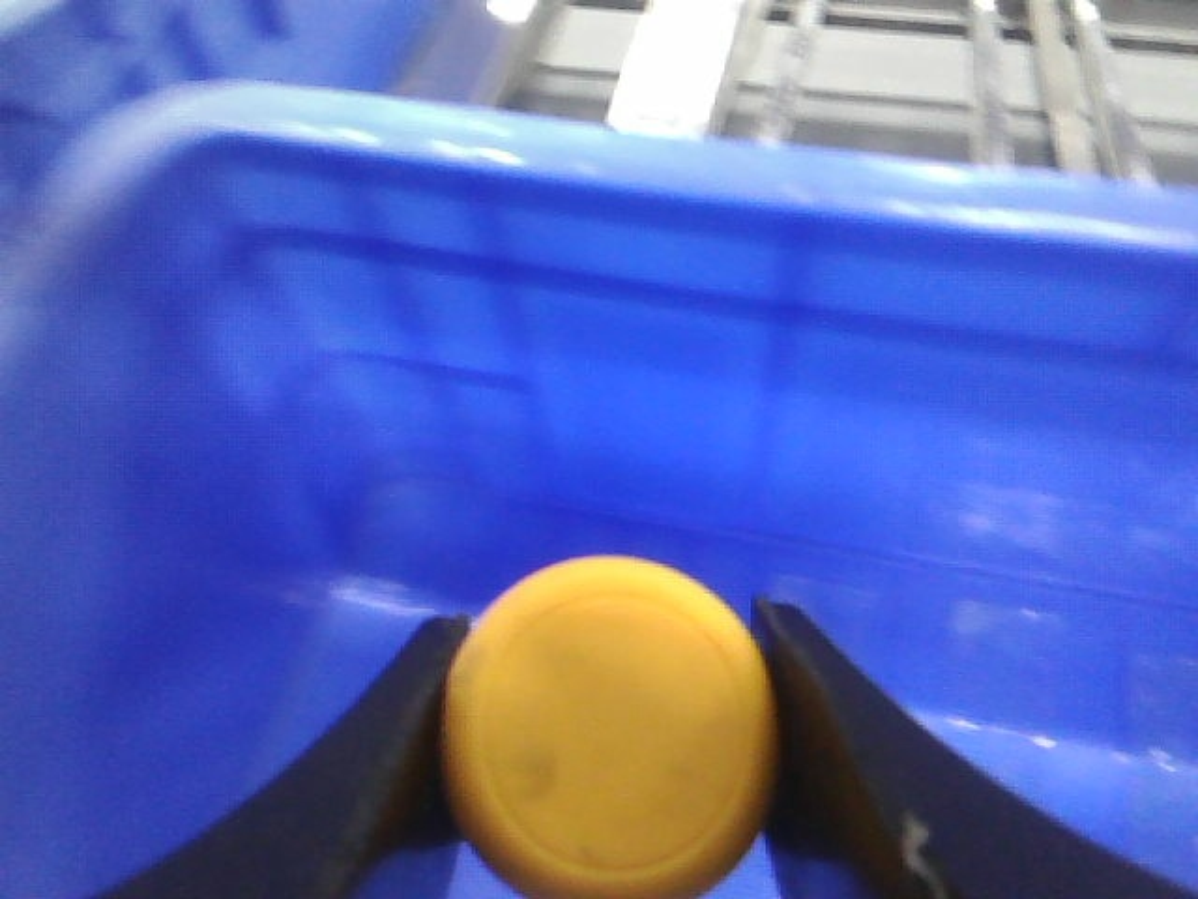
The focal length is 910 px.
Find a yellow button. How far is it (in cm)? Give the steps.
Location: (613, 731)
Opposite edges: (444, 727), (774, 727)
Apparent size = 774 - 444 = 330 px
Real size ≈ 3.6 cm
Distance = focal length · real size / apparent size = 910 · 3.6 / 330 = 9.9 cm
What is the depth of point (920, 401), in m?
0.201
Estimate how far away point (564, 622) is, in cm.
10.9
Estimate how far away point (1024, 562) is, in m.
0.259
